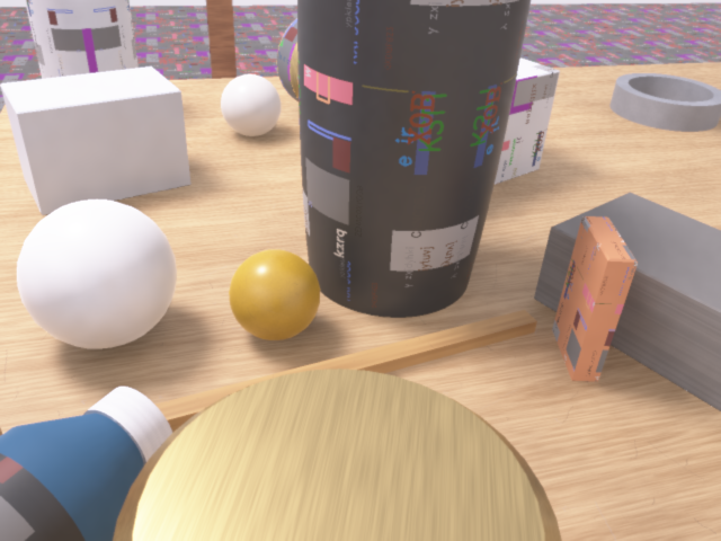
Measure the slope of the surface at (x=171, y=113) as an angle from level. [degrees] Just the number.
90
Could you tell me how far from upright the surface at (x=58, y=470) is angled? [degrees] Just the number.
63
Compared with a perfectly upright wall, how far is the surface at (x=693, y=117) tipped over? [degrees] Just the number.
0
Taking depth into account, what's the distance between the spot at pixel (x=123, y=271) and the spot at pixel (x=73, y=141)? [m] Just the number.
0.163
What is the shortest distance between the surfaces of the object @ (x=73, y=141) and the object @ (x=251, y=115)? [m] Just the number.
0.054
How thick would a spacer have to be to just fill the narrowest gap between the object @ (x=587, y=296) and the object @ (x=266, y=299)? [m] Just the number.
0.117
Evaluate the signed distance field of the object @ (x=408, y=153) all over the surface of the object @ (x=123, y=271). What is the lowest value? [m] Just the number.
0.069
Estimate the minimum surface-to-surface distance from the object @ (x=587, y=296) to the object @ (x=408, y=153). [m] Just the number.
0.046
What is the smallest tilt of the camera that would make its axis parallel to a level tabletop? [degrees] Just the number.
33
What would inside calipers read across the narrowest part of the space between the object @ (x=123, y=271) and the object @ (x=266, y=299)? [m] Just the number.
0.024
